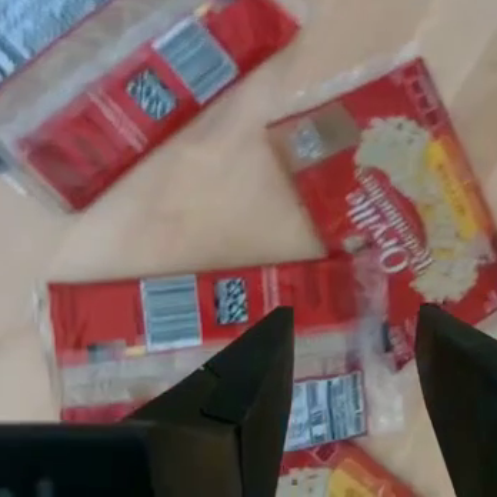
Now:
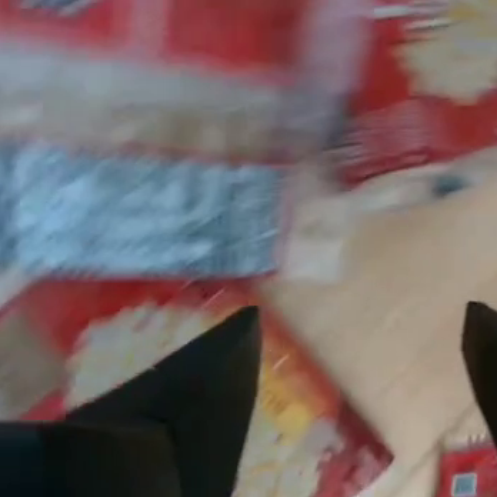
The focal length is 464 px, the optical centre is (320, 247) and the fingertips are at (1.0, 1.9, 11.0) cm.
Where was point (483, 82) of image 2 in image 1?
[466, 284]
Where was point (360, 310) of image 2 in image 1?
[425, 445]
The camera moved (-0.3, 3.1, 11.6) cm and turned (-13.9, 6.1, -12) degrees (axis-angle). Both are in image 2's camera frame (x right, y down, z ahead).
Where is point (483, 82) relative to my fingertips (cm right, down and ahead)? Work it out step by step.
Same point in image 1: (466, 284)
Lens distortion: small
Corrected for the turn = (466, 284) rotated by (13.9, -6.1, 12) degrees = (415, 196)
Disparity in y = 196 - 82 = 114 px
Pixels from centre = 196 - 247 = -51 px
Depth = (focal length * move down - pixels from centre * move ahead) / disparity = (464 * 3.1 - (-51) * 11.6) / 114 = (1438.4 - (-591.6)) / 114 = 2030 / 114 = 17.8 cm
Right of the camera = (x - centre x) * depth / focal length = (483 - 320) * 17.8 / 464 = 6.3 cm
Down from the camera = (y - centre y) * depth / focal length = (82 - 247) * 17.8 / 464 = -6.3 cm
From the fingertips = (right, down, depth) - fingertips = (6.3, -6.3, 17.8) - (1.0, 1.9, 11.0) = (5.3, -8.2, 6.8) cm
Between the fingers? no
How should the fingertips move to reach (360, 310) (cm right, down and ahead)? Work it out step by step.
Same point in image 1: (425, 445)
Lens distortion: small, but the parallax is too slight for a reliable depth
Estimated depth: about 19.4 cm
Right of the camera = (x - centre x) * depth / focal length = (360 - 320) * 19.4 / 464 = 1.7 cm
Down from the camera = (y - centre y) * depth / focal length = (310 - 247) * 19.4 / 464 = 2.6 cm
From the fingertips = (right, down, depth) - fingertips = (1.7, 2.6, 19.4) - (1.0, 1.9, 11.0) = (0.7, 0.7, 8.4) cm
Between the fingers? no
